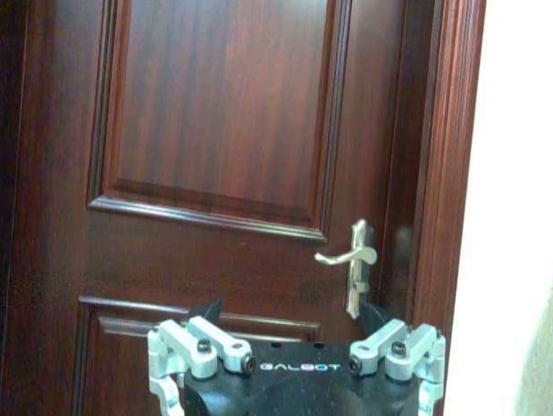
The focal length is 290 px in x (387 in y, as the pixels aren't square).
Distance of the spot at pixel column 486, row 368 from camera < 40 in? Yes.
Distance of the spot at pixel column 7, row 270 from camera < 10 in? No.
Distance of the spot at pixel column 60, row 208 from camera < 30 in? Yes.
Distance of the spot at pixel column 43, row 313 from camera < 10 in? No.
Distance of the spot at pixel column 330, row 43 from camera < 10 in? No.
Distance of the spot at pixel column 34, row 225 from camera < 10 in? No.
